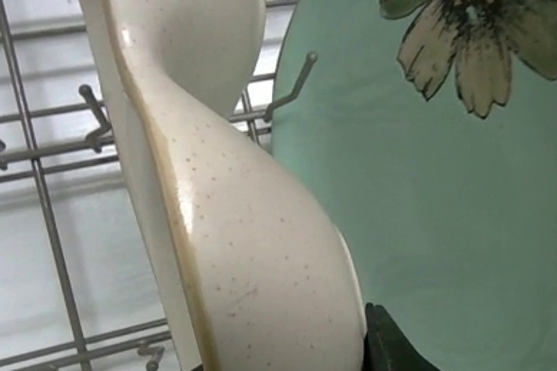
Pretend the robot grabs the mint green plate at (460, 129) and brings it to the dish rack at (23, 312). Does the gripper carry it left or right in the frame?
left
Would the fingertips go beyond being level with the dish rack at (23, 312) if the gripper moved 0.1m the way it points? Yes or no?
Yes.
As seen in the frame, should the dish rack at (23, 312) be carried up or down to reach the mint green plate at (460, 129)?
up
